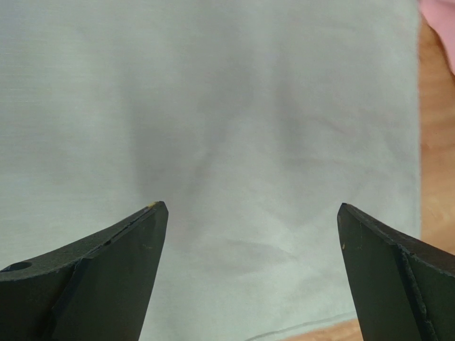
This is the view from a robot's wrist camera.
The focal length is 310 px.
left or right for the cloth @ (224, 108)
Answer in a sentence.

To center on the cloth @ (224, 108), the arm must translate left.

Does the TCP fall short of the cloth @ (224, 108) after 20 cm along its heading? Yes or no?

no

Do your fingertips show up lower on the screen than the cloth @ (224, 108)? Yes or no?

Yes.

